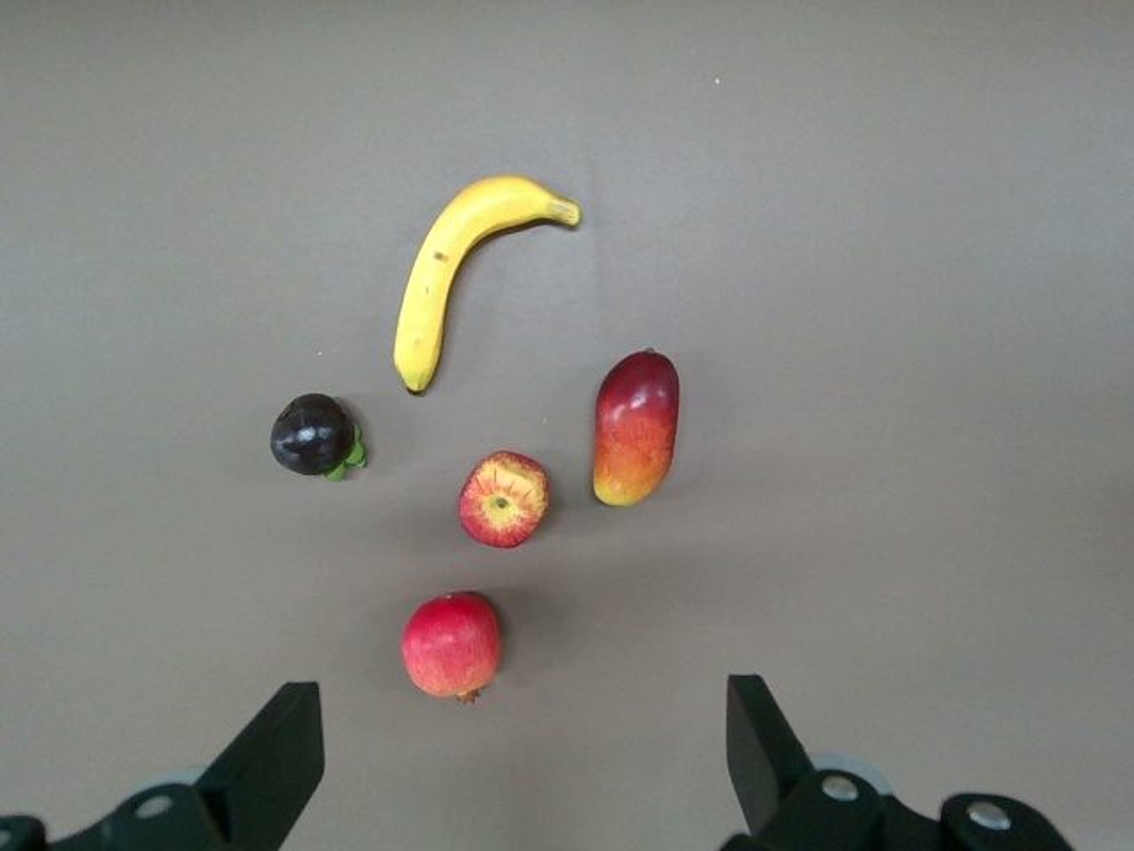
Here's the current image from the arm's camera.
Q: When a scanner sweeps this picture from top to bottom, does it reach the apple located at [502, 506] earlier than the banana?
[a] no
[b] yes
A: [a]
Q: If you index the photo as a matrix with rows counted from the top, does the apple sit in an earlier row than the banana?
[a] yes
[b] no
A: [b]
